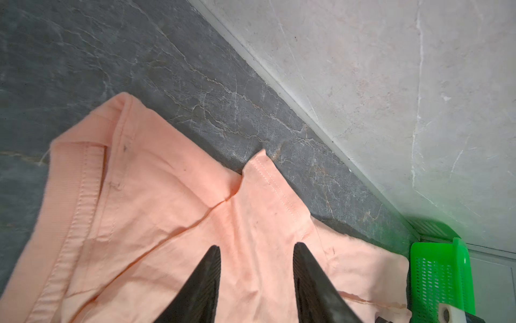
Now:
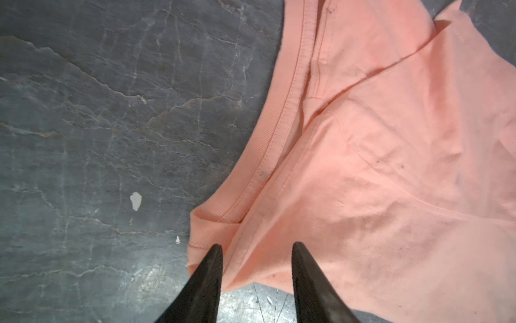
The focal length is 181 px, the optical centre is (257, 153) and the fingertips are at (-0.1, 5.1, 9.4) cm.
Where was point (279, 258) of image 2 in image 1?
out of view
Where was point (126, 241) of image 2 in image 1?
out of view
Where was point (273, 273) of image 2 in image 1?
out of view
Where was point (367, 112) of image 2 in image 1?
[156, 286]
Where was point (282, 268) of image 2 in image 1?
out of view
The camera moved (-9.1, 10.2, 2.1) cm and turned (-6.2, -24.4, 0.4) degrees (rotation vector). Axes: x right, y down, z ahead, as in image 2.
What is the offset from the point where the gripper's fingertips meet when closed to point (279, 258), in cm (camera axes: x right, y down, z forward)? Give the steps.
Same point in image 1: out of view, so can't triangulate
Estimated depth ~ 11.7 cm
Right of the camera ~ 1.4 cm
Down from the camera ~ 6.3 cm
Offset = (right, down, depth) - fingertips = (1.4, 6.3, 11.7) - (-0.1, 5.1, 9.4) = (1.5, 1.2, 2.3) cm
Between the fingers? no
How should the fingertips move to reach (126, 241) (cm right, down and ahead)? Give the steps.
Same point in image 1: out of view, so can't triangulate
Estimated depth ~ 10.9 cm
Right of the camera ~ -7.9 cm
Down from the camera ~ 4.9 cm
Offset = (right, down, depth) - fingertips = (-7.9, 4.9, 10.9) - (-0.1, 5.1, 9.4) = (-7.8, -0.2, 1.5) cm
Between the fingers? no
